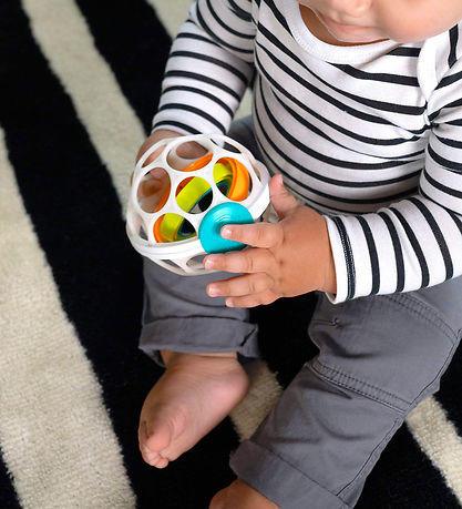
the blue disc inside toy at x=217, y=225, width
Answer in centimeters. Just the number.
4
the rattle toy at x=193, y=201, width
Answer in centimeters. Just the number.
10
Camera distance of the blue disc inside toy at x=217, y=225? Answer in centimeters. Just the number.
68
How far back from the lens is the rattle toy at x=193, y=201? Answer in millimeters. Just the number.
706
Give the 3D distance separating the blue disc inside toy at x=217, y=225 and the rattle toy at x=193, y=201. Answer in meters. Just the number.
0.03
